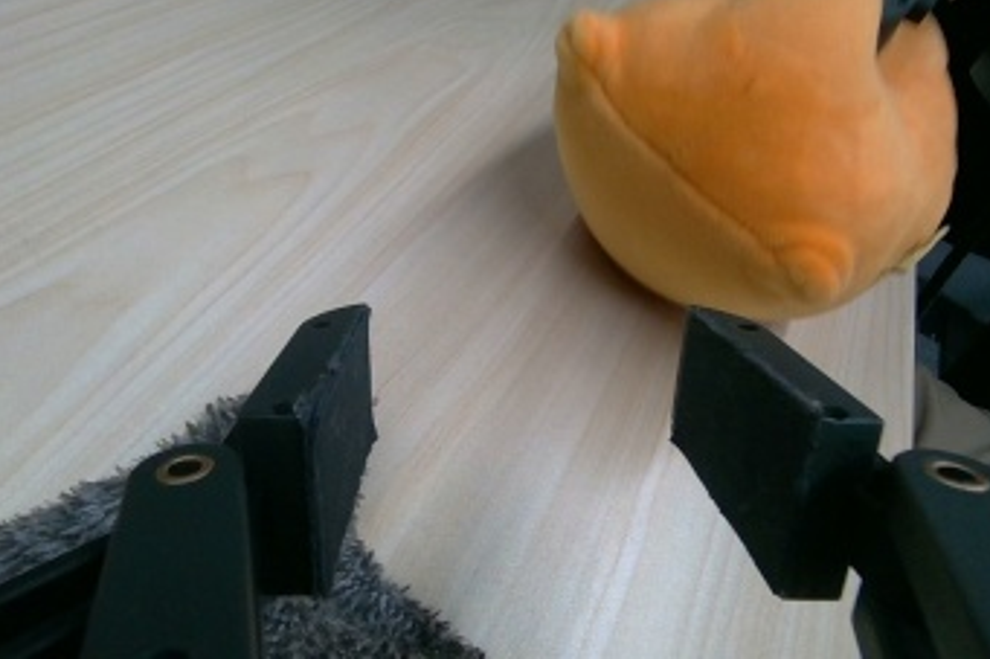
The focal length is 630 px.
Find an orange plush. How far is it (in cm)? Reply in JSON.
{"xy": [738, 137], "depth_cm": 16.7}
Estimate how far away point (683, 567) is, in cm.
17.0
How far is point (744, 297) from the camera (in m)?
0.183
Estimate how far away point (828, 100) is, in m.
0.164
